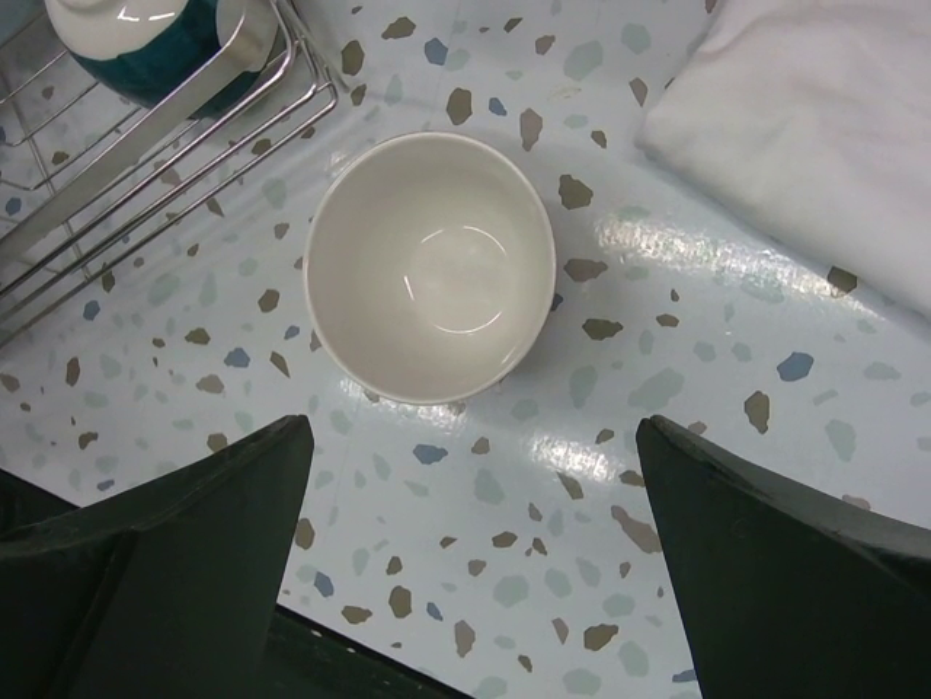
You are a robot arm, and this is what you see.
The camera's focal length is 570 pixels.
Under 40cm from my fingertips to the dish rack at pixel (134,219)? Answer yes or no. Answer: yes
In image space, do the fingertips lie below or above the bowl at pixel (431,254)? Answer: below
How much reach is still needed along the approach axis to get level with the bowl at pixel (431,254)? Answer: 6.3in
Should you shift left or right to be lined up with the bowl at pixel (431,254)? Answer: left
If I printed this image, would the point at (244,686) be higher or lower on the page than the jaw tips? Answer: lower
